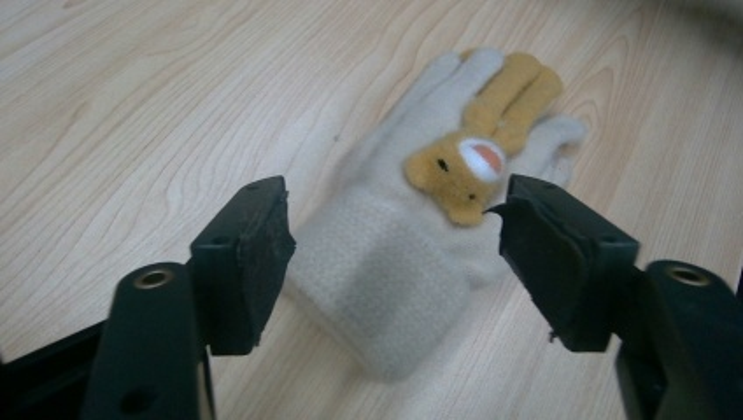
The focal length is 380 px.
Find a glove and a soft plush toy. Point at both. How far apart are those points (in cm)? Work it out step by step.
Glove: at (388, 266), depth ≈ 14.9 cm
Soft plush toy: at (454, 170), depth ≈ 15.7 cm
Difference across the image ≈ 4.8 cm
Depth difference = 15.7 - 14.9 = 0.8 cm
Distance = √(difference across the image² + depth difference²) = √(4.8² + 0.8²) = 4.9 cm
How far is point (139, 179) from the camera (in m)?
0.19
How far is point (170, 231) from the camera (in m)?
0.18
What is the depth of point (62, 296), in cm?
16.8
